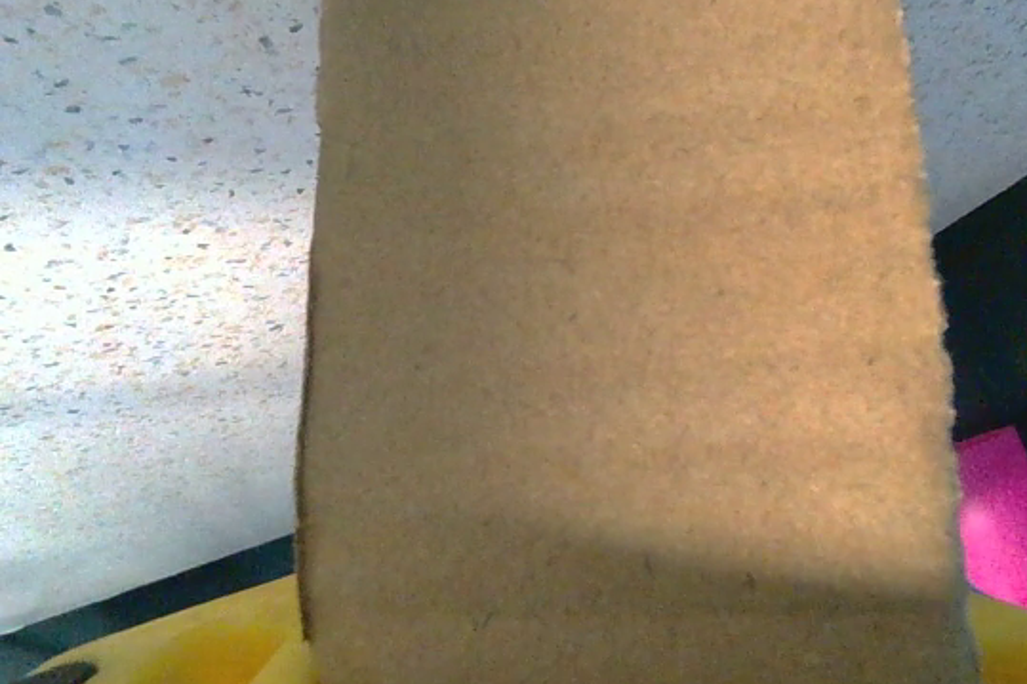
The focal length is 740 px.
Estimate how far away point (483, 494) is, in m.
0.059
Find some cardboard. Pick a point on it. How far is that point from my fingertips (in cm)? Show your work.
Where the fingertips would meet: at (619, 591), depth: about 9.3 cm
Cardboard: at (629, 492), depth: about 5.8 cm
Ahead = object depth - fingertip depth = 5.8 - 9.3 = -3.5 cm
Right of the fingertips: about 0.0 cm
Down from the fingertips: about -2.1 cm
Distance = sqrt(ahead^2 + right^2 + down^2) = sqrt((-3.5)^2 + 0.0^2 + (-2.1)^2) = 4.1 cm
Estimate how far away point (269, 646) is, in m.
0.070
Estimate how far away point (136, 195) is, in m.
0.152
